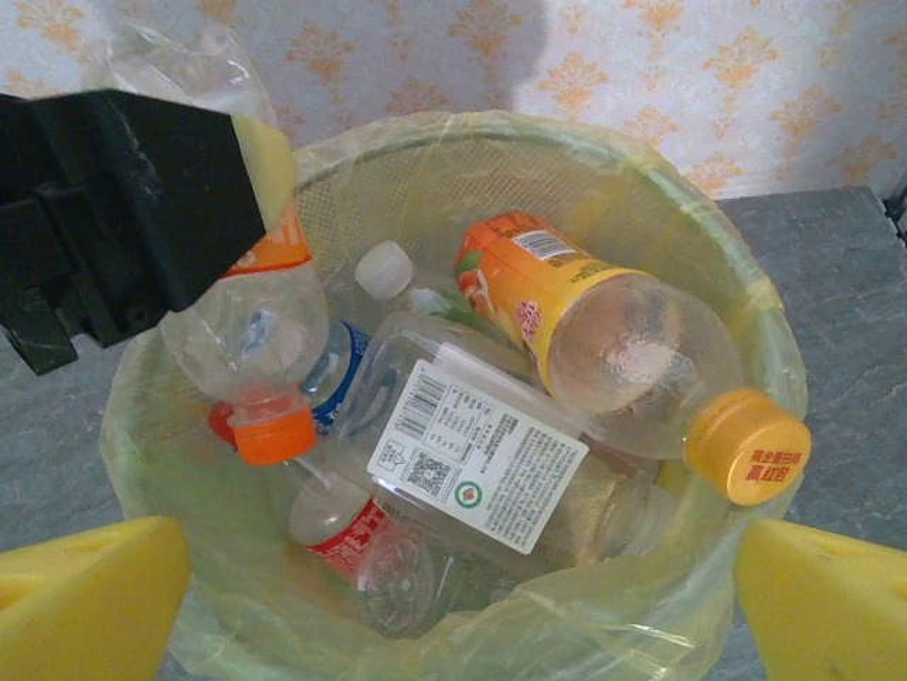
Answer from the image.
Tell me where the orange-capped juice bottle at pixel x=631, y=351 is, measured from the fingertips: x, y, z in centimetres, camera axes x forward, y left, z up.
=> (10.1, -6.0, 3.0)
